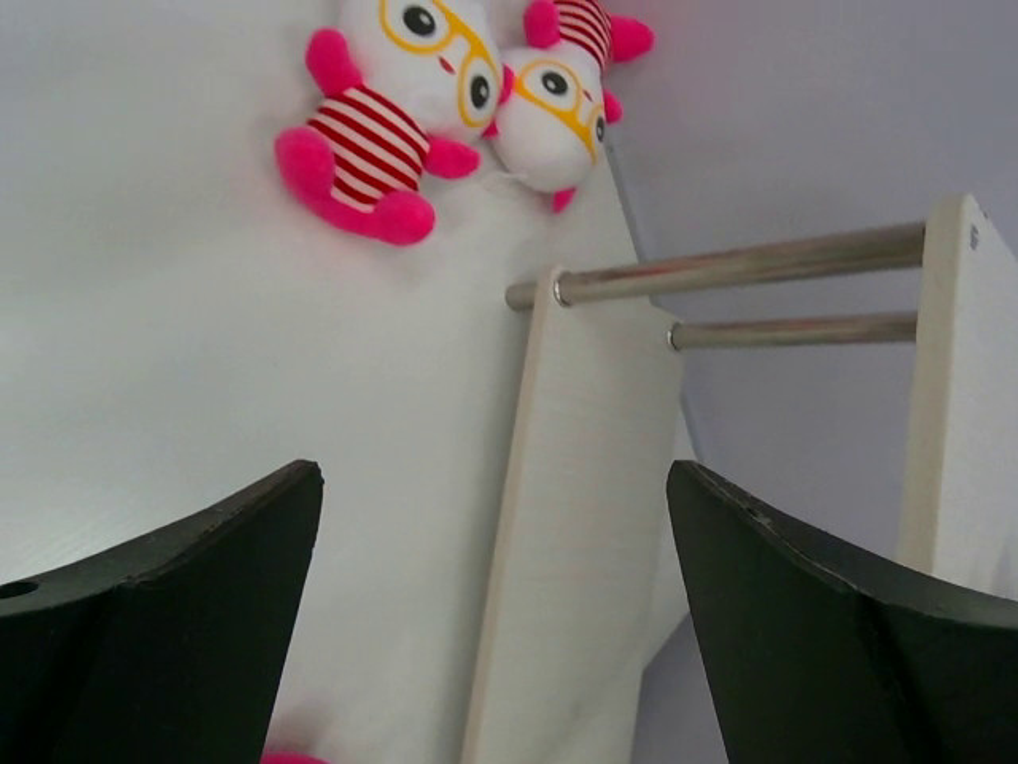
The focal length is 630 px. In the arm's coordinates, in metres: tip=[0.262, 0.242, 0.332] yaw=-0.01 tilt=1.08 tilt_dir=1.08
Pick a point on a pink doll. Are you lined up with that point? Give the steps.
Pink doll: pixel (411, 80)
Going straight down, the gripper lands at: (164, 429)
Gap right in the image ≈ 0.124 m
Gap up in the image ≈ 0.232 m
Image right, in the arm's axes = (cos(yaw), sin(yaw)) = (cos(-0.01), sin(-0.01)) = (1.000, -0.010)
Image up, in the arm's axes = (-sin(yaw), cos(yaw)) = (0.010, 1.000)
Move = gap right · image right + gap up · image up = 0.124 · (1.000, -0.010) + 0.232 · (0.010, 1.000) = (0.126, 0.231) m
Target = tip + move = (0.262, 0.242) + (0.126, 0.231) = (0.388, 0.473) m
Distance to move = √(0.126² + 0.231²) = 0.263 m
Lined up (within 0.02 m)? 0.263 ≥ 0.02, so no
